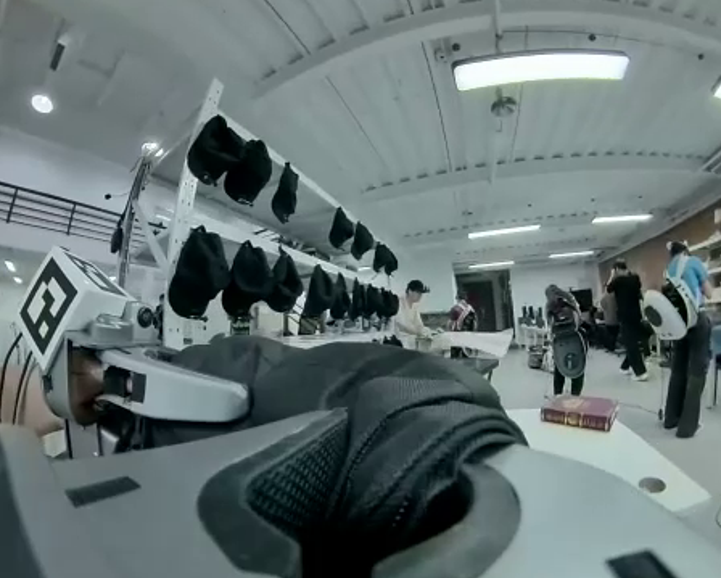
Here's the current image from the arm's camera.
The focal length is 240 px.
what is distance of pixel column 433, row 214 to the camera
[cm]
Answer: About 396.0 centimeters from the camera.
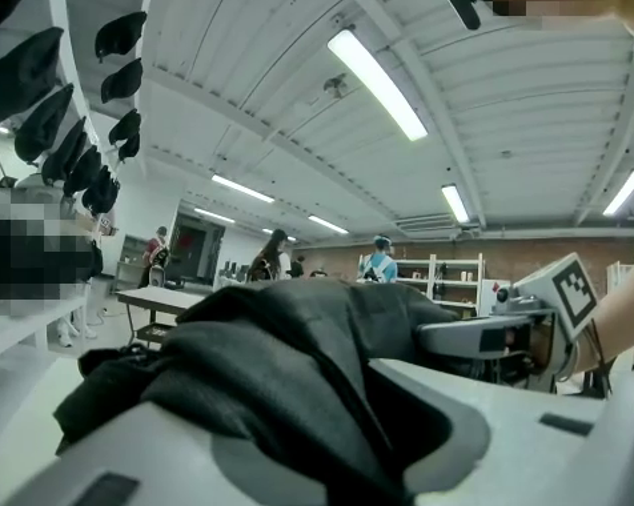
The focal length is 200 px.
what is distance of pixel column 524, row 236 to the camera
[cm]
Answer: About 268.6 centimeters from the camera.
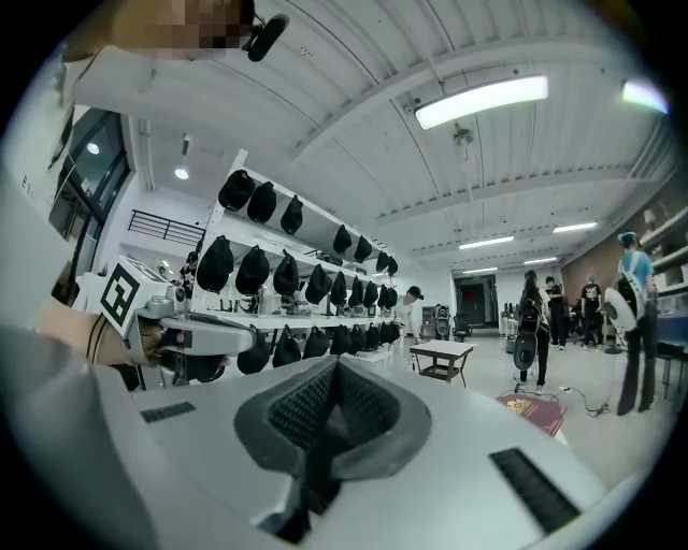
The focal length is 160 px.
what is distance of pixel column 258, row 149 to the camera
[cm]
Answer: About 156.7 centimeters from the camera.
